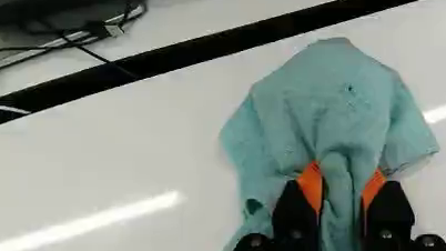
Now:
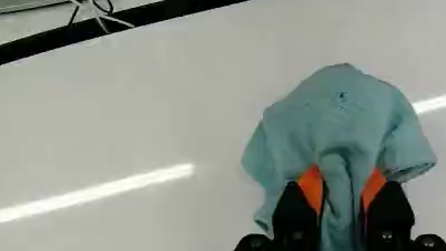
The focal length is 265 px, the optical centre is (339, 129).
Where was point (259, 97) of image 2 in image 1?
[170, 223]
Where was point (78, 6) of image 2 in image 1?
out of view
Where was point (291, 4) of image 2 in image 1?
[225, 76]
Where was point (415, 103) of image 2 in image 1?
hidden
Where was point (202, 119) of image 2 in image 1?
out of view
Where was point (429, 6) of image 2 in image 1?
[407, 71]
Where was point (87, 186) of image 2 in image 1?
out of view
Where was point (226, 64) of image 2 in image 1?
[130, 172]
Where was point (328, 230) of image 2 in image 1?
moved
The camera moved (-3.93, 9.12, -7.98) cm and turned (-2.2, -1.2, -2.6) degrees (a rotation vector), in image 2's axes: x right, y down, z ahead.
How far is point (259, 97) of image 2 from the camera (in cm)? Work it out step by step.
Same point in image 1: (170, 223)
Lens distortion: small
Corrected for the turn = (170, 223) rotated by (2.2, 1.2, 2.6) degrees = (176, 203)
Parallax in y = 203 - 97 = 106 px
Pixels from centre = 203 - 129 = 74 px
Depth = (focal length * move down - pixels from centre * move ahead) / parallax = (265 * 9.12 - 74 * (-7.98)) / 106 = (2416.8 - (-590.52)) / 106 = 3007.32 / 106 = 28.4 cm
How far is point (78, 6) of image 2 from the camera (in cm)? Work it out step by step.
Same point in image 1: out of view, so can't triangulate
Estimated depth: about 31.0 cm
